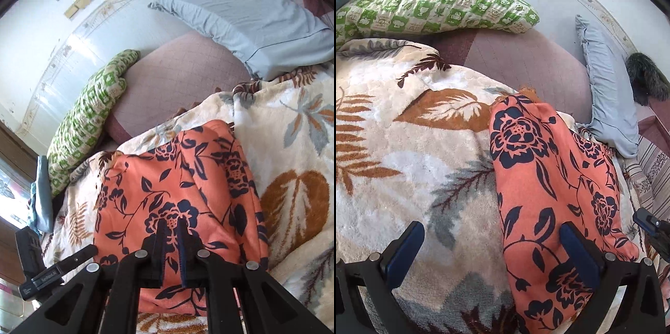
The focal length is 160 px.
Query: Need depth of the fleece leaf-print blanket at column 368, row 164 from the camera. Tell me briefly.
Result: Somewhere near 11.3 centimetres.
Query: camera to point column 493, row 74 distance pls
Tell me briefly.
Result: Somewhere near 38.9 centimetres.
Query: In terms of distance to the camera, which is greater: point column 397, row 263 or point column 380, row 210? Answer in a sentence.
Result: Point column 380, row 210 is further away.
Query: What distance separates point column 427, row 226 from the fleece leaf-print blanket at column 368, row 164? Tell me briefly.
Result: Estimated: 8.4 centimetres.
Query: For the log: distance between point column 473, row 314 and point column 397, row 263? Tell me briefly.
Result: Close to 8.4 centimetres.
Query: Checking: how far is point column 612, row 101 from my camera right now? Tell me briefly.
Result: Around 40.0 centimetres.
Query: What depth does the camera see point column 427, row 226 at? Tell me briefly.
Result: Maybe 11.7 centimetres.
